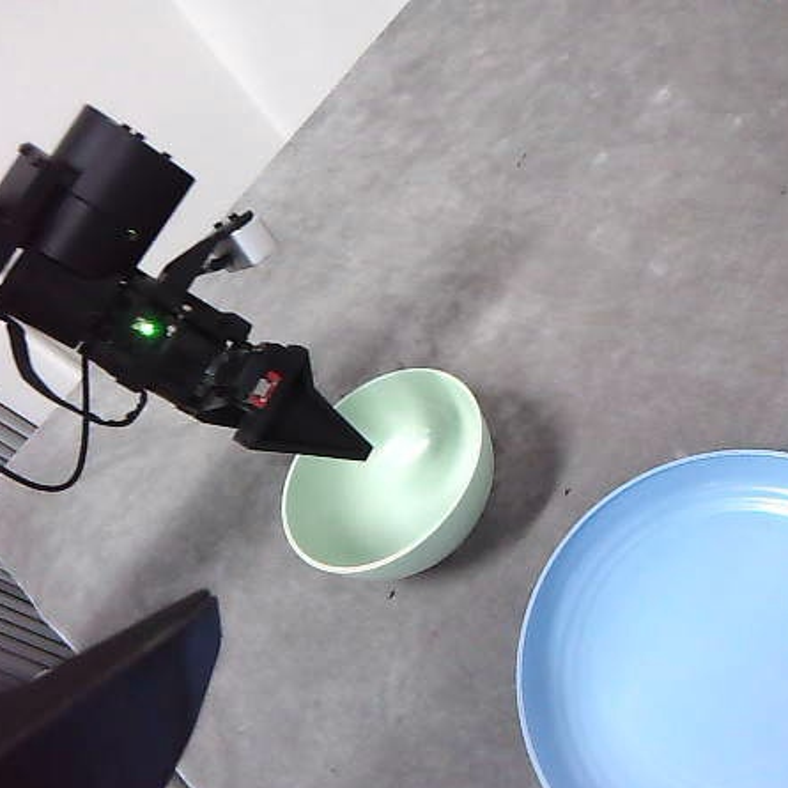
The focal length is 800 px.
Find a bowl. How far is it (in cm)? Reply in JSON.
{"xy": [392, 471], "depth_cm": 52.1}
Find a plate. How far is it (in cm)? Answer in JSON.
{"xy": [755, 647], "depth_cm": 36.7}
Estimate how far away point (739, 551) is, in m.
0.395
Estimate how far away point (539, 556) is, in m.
0.447
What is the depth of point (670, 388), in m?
0.474
